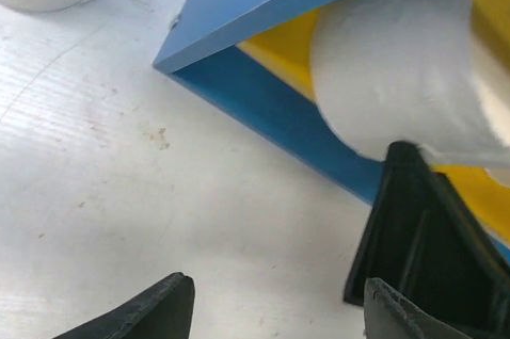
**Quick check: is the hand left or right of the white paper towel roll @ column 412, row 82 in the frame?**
left

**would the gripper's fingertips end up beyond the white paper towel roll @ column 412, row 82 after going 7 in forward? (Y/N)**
Y

